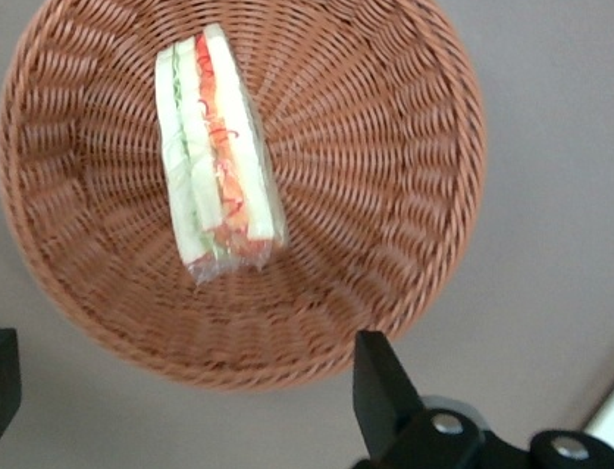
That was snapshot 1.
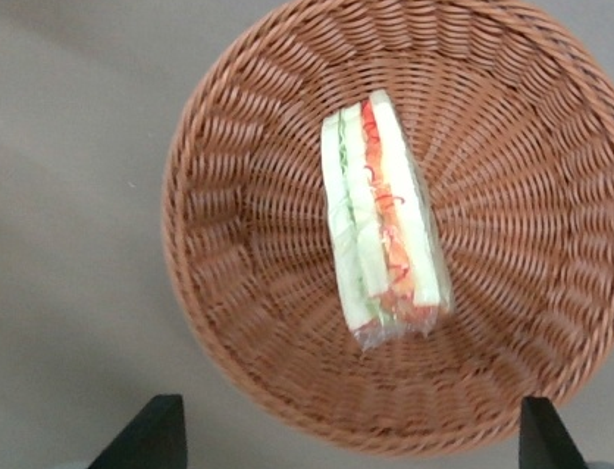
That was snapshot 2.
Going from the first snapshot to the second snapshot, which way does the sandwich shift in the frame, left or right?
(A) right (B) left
A
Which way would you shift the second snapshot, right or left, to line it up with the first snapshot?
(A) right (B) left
B
